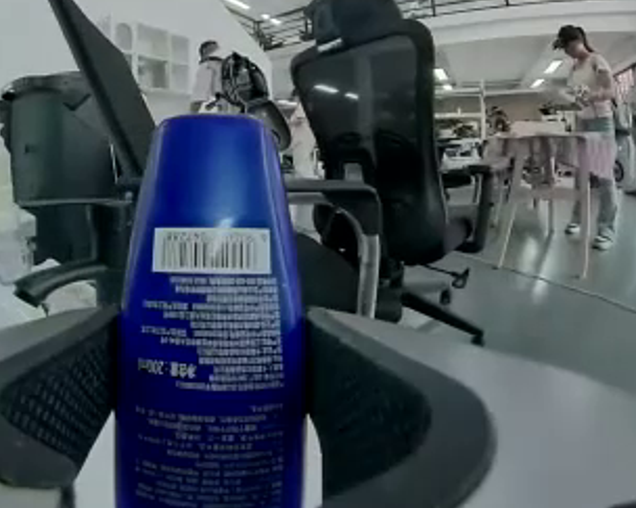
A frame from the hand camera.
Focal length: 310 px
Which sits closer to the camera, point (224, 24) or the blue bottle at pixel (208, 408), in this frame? Going with the blue bottle at pixel (208, 408).
